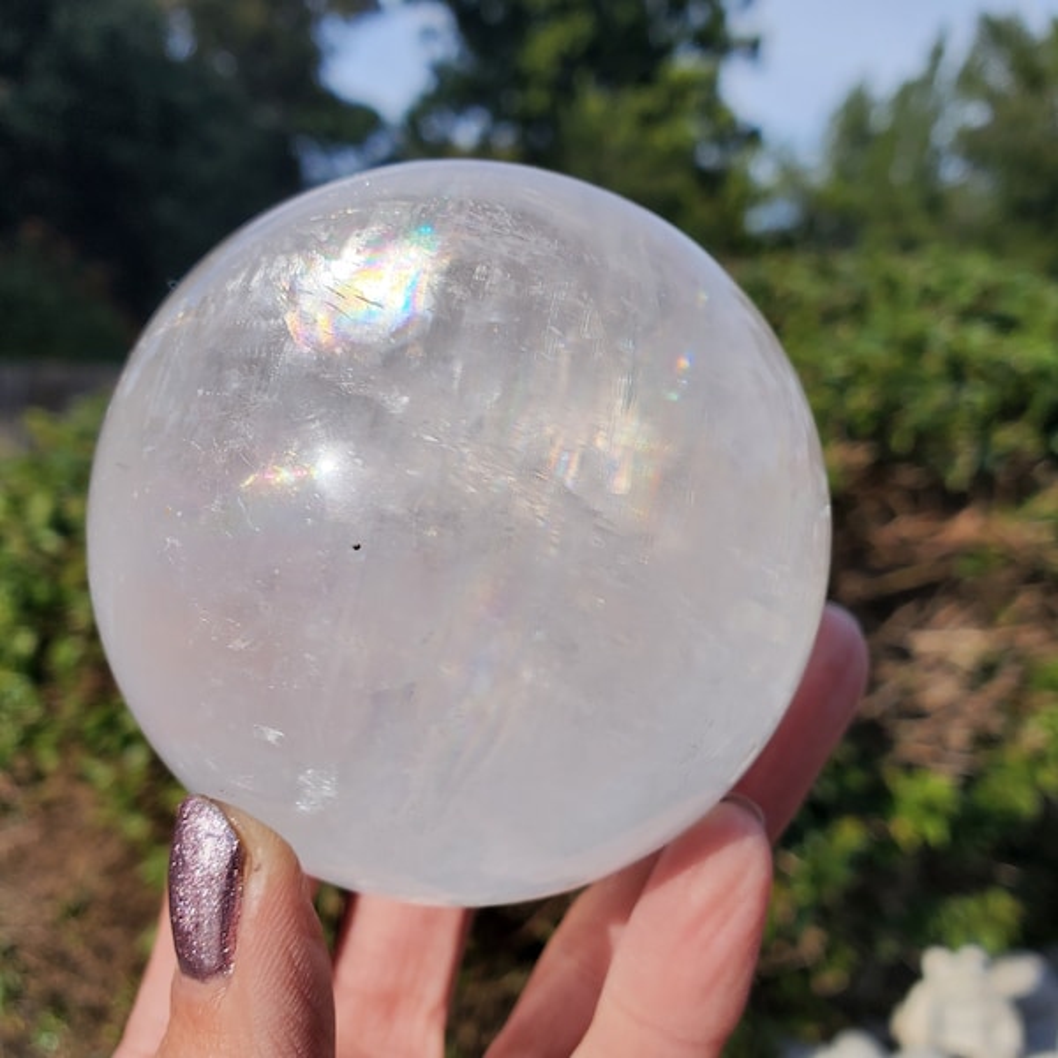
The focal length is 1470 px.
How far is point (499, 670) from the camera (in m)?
0.144
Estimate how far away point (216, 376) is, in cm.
15.0
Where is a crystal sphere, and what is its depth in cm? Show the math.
Location: (459, 531)
Edge pixels: (184, 283), (734, 780)
Apparent span = √((734 - 184)² + (780 - 283)²) = 741 px
Real span ≈ 7.5 cm
Distance from the camera = focal length · real span / apparent span = 1470 · 7.5 / 741 = 14.9 cm
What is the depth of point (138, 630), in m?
0.154
